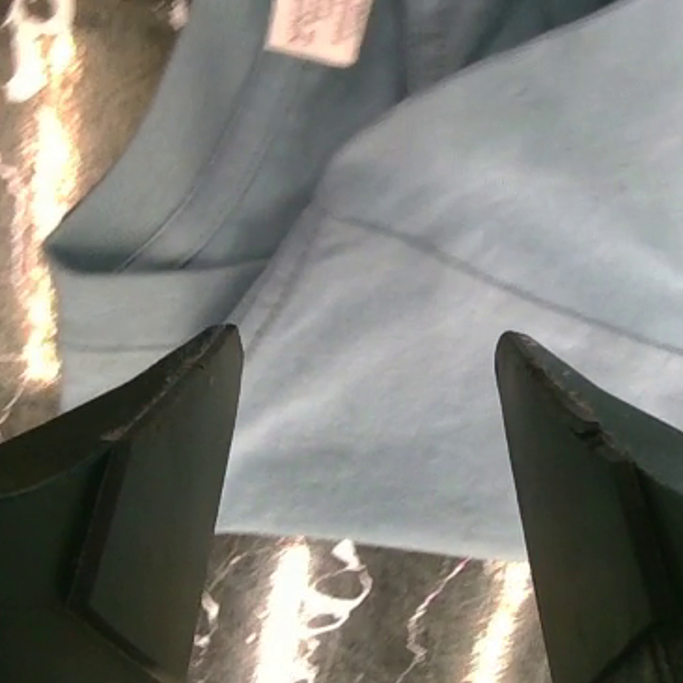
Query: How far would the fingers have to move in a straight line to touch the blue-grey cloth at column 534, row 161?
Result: Around 66mm.
